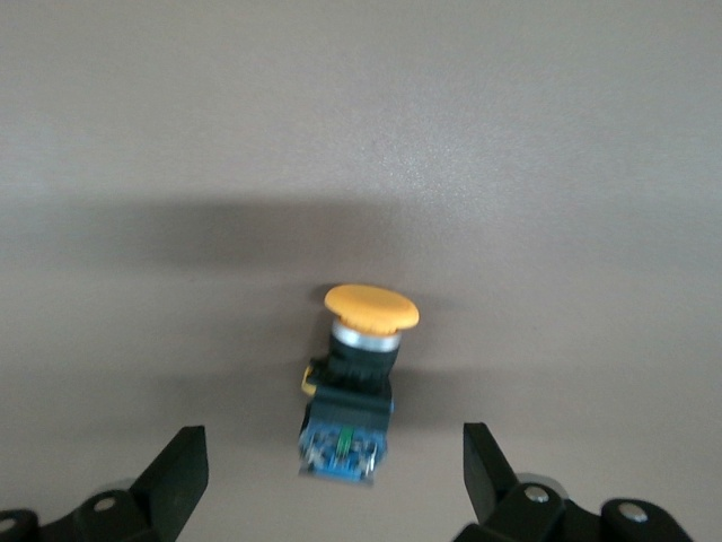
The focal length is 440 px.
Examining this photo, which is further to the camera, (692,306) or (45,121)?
(692,306)

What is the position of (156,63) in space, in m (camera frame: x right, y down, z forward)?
(-0.084, -0.084, 0.174)

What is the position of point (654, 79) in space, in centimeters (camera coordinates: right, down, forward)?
(12.4, -8.2, 18.4)

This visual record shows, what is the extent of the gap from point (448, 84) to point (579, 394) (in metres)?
0.15

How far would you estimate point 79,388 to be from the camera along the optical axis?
196 millimetres

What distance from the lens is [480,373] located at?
203mm

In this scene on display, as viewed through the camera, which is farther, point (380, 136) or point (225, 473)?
point (225, 473)

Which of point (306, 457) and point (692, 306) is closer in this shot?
point (306, 457)

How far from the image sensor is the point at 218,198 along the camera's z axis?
18.4 cm

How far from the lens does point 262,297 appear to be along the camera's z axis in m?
0.19

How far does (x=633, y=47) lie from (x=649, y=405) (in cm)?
16.4

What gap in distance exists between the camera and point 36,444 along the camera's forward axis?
199 mm

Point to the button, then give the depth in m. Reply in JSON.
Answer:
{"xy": [355, 379], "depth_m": 0.178}

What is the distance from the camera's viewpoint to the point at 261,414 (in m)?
0.20

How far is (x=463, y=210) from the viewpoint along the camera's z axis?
0.19 m

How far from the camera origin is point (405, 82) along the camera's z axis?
180 mm

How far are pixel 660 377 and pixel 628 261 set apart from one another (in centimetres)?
6.1

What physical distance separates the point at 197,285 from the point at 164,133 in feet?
0.21
